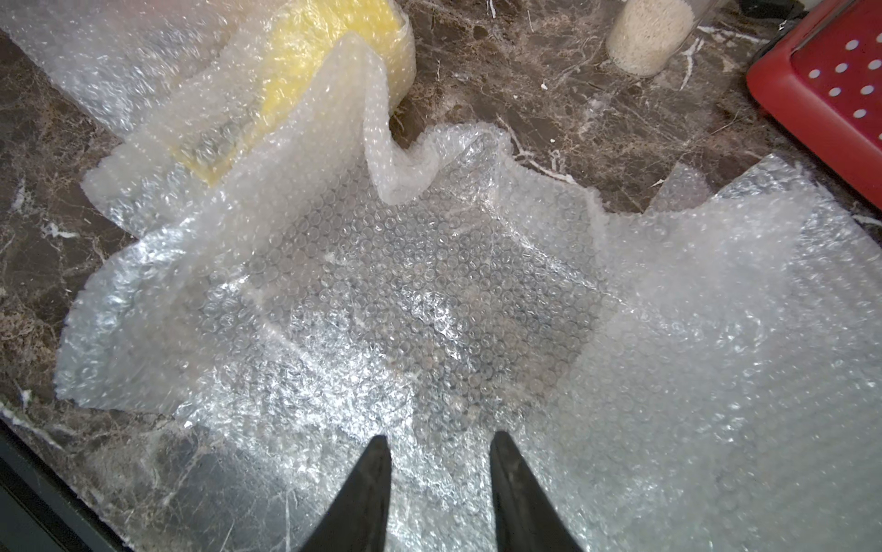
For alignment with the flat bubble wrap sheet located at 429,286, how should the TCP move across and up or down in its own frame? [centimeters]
left by 0.9, then down by 3.1
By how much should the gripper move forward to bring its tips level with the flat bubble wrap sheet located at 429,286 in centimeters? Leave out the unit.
15.5
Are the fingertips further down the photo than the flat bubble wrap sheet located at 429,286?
yes
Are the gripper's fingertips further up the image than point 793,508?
yes
